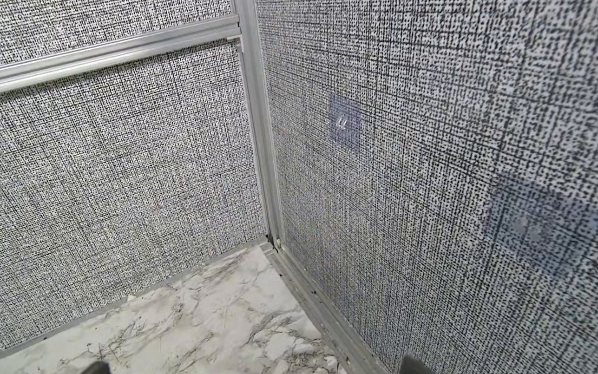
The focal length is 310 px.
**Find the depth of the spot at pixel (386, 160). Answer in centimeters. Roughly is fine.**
About 39 cm.

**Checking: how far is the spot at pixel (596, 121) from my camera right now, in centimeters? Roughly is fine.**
About 22 cm.

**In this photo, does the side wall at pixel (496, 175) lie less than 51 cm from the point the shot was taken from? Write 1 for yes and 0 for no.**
1

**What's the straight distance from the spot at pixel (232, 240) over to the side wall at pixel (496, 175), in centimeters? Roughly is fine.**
About 63 cm.

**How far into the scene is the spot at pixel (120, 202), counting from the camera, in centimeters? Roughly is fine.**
About 61 cm.

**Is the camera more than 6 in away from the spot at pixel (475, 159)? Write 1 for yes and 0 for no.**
1

